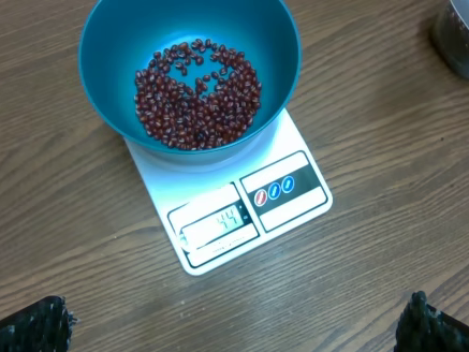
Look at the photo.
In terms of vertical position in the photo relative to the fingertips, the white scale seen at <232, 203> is further up.
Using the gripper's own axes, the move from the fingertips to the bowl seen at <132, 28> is 93 mm to the left, 69 mm up and 262 mm forward.
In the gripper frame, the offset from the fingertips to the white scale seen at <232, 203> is 7 mm to the left, 75 mm down and 212 mm forward.
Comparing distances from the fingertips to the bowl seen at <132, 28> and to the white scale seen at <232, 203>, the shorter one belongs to the white scale.
